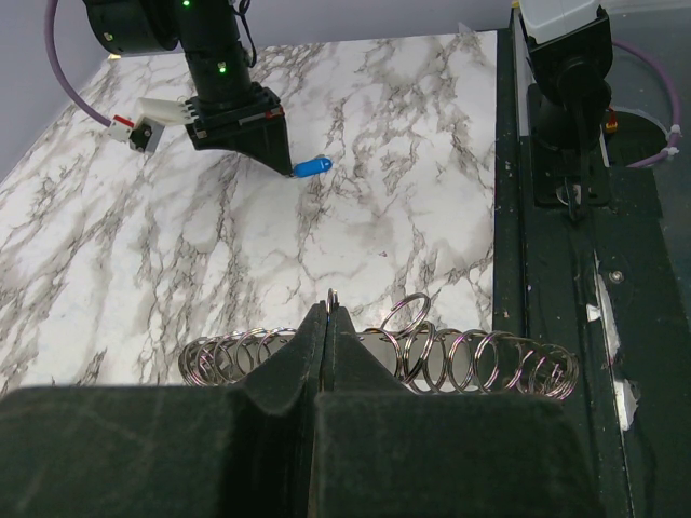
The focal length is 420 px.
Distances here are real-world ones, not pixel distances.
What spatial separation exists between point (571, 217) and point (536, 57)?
0.153 metres

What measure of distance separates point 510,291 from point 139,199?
0.468 meters

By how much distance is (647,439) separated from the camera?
0.303 m

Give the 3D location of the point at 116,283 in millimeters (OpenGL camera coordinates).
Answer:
(-265, -22, -479)

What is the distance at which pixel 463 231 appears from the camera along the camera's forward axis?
43.4 cm

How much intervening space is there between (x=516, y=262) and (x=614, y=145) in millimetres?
198

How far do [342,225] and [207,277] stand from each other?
158 millimetres

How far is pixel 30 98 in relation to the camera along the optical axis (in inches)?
26.80

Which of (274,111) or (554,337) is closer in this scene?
(554,337)

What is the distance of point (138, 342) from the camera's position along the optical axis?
1.407 feet

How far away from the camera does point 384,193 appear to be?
1.581 feet

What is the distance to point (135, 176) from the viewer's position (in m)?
0.583

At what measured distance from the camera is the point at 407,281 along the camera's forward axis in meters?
0.413

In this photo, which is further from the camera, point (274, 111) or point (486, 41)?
point (486, 41)

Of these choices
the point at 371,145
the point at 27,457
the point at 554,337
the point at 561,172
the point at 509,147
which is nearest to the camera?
the point at 27,457

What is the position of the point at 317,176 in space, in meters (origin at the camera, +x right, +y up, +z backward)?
(-0.037, 0.107, -0.517)

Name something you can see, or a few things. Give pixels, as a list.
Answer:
- keyring [475,362]

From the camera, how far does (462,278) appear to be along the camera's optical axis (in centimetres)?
40.4
